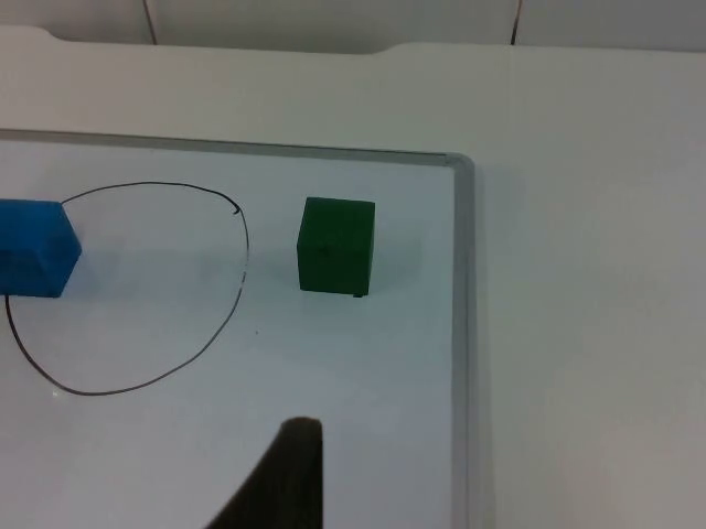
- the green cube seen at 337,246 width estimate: 2 inches
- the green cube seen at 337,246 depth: 18 inches
